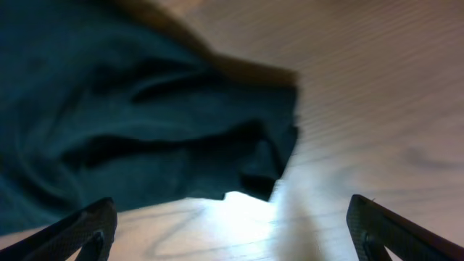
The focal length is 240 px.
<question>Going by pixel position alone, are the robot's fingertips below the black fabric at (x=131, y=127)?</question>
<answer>Yes</answer>
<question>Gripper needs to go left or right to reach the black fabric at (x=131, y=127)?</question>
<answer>Left</answer>
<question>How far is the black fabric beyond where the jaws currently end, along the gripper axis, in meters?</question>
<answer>0.123 metres</answer>
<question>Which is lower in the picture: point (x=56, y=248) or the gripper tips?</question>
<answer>Point (x=56, y=248)</answer>
